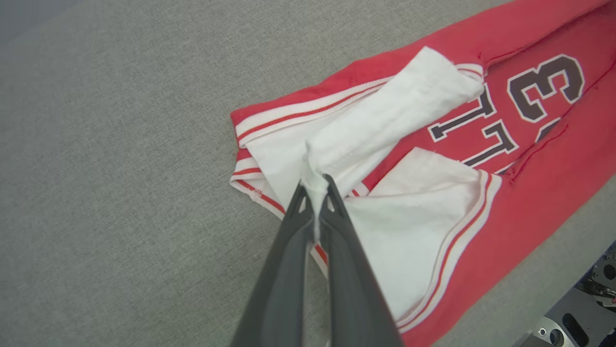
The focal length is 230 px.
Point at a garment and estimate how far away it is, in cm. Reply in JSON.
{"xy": [456, 130], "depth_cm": 18.3}
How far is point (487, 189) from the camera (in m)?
0.16
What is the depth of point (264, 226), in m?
0.17
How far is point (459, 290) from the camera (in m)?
0.16
